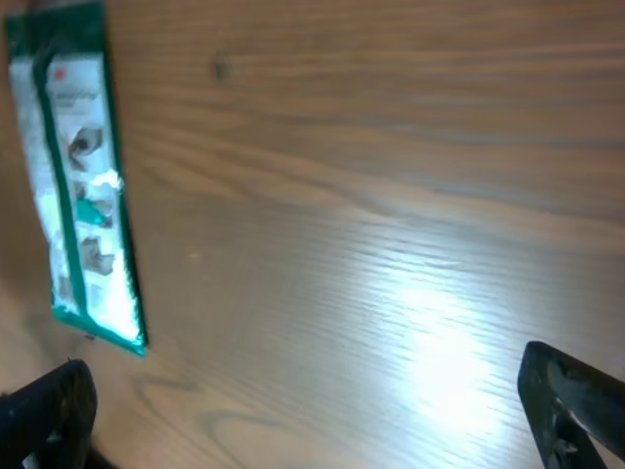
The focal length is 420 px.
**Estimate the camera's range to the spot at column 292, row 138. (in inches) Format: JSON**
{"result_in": 9.8}

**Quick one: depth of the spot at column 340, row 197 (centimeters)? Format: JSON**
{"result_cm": 24.5}

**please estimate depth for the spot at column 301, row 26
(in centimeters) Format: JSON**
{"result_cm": 22.6}

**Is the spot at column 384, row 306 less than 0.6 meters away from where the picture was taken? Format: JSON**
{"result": true}

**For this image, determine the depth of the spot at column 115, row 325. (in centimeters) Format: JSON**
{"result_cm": 38.7}

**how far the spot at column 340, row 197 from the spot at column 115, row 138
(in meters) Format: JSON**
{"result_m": 0.196}

